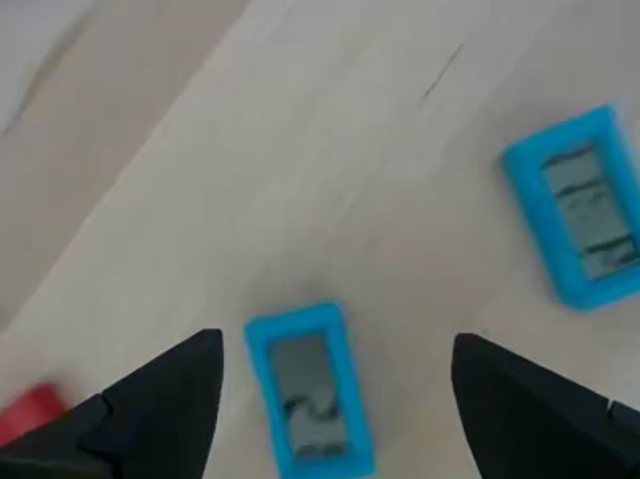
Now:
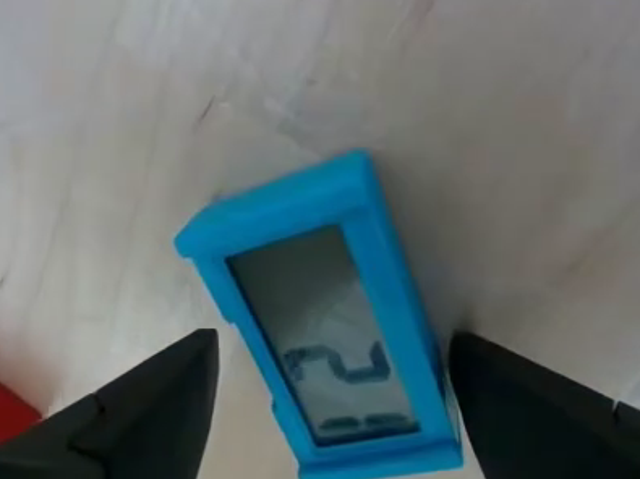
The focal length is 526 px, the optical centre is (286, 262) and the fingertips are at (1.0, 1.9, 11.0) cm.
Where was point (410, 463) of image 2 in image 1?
[344, 473]
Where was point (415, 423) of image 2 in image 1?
[349, 448]
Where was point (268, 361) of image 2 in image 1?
[274, 406]
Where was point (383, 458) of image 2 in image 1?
[329, 470]
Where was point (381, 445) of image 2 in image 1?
[332, 458]
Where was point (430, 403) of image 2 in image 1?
[359, 436]
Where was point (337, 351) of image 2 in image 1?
[314, 401]
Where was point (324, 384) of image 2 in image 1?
[303, 422]
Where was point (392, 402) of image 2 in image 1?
[338, 435]
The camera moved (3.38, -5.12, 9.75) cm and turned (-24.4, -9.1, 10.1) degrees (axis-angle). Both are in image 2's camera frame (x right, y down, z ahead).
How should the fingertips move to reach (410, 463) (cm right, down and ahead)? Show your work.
Same point in image 1: (344, 473)
Lens distortion: small
Without the rotation = (344, 473) rotated by (24.4, 9.1, -10.1) degrees = (440, 222)
Parallax in y = 222 − 463 = -241 px
Pixels from centre = 222 − 262 = -40 px
Depth = (focal length × move down − pixels from centre × move ahead) ÷ parallax = (526 × (-5.12) − (-40) × 9.75) ÷ (-241) = (-2693.12 − (-390)) ÷ (-241) = -2303.12 ÷ (-241) = 9.6 cm
Right of the camera = (x − centre x) × depth ÷ focal length = (410 − 286) × 9.6 ÷ 526 = 2.3 cm
Down from the camera = (y − centre y) × depth ÷ focal length = (463 − 262) × 9.6 ÷ 526 = 3.7 cm
From the fingertips = (right, down, depth) − fingertips = (2.3, 3.7, 9.6) − (1.0, 1.9, 11.0) = (1.3, 1.8, -1.4) cm
If I closed now, would that point be between the fingertips? maybe
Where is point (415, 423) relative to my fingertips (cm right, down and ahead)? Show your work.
Same point in image 1: (349, 448)
Lens distortion: small
Without the rotation = (349, 448) rotated by (24.4, 9.1, -10.1) degrees = (443, 199)
Parallax in y = 199 − 423 = -224 px
Pixels from centre = 199 − 262 = -63 px
Depth = (focal length × move down − pixels from centre × move ahead) ÷ parallax = (526 × (-5.12) − (-63) × 9.75) ÷ (-224) = (-2693.12 − (-614.25)) ÷ (-224) = -2078.87 ÷ (-224) = 9.3 cm
Right of the camera = (x − centre x) × depth ÷ focal length = (415 − 286) × 9.3 ÷ 526 = 2.3 cm
Down from the camera = (y − centre y) × depth ÷ focal length = (423 − 262) × 9.3 ÷ 526 = 2.8 cm
From the fingertips = (right, down, depth) − fingertips = (2.3, 2.8, 9.3) − (1.0, 1.9, 11.0) = (1.3, 0.9, -1.7) cm
If I closed now, would that point be between the fingertips? yes
